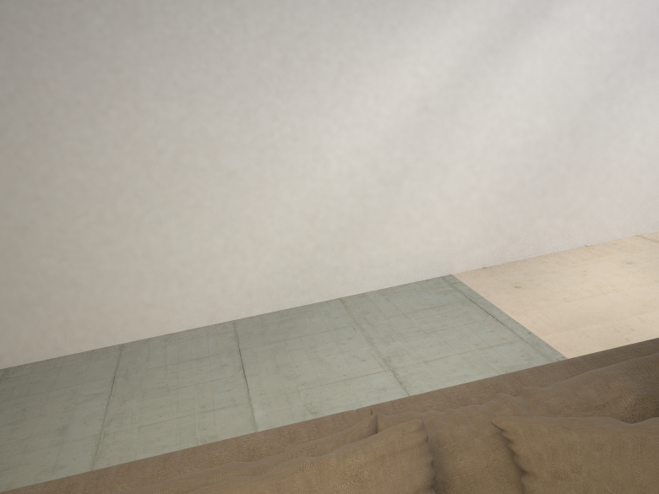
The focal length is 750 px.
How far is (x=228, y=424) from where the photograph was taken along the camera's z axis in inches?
114

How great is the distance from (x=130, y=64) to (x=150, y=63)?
10 centimetres

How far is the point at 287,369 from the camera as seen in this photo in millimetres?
3317

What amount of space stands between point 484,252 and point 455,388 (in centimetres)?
284

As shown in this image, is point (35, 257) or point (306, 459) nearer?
point (306, 459)

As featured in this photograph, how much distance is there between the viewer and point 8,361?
3.89 metres

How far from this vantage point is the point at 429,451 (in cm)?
120

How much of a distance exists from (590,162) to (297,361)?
6.90 feet

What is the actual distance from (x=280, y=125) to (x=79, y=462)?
6.23 feet

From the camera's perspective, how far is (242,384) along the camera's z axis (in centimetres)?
324

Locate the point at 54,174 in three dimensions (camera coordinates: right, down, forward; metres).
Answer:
(-1.39, -0.37, 3.73)

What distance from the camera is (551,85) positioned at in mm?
4120

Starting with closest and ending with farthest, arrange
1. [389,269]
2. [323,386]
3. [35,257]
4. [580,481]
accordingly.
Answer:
[580,481], [323,386], [35,257], [389,269]

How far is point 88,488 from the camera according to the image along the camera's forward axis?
4.40 ft

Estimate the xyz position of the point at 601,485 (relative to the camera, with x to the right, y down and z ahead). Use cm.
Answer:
(38, 33, 111)

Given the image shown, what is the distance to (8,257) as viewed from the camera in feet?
12.4

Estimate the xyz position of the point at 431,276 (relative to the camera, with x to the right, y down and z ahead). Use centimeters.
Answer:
(57, 16, 423)

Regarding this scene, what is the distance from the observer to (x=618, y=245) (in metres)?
4.29

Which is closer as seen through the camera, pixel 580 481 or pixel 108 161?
pixel 580 481

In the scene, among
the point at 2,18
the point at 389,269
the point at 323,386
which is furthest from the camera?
the point at 389,269

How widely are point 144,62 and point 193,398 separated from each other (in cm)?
168

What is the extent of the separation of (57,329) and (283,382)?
1.41 m

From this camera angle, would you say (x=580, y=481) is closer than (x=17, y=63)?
Yes
